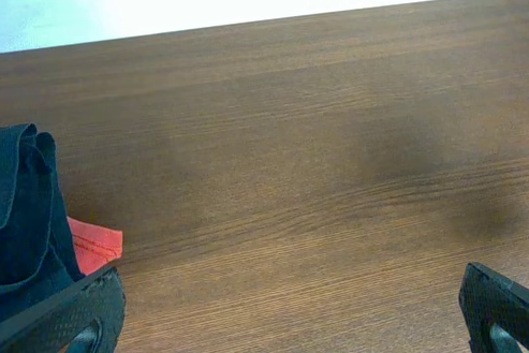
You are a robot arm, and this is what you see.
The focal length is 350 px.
How far must I push the gripper forward so the fingertips line up with the large dark navy-blue fabric garment at 13,262 in inches?

Approx. 4.6 inches

Is the large dark navy-blue fabric garment at 13,262 left or right of the gripper, and by how much in inches?

7.9 inches left

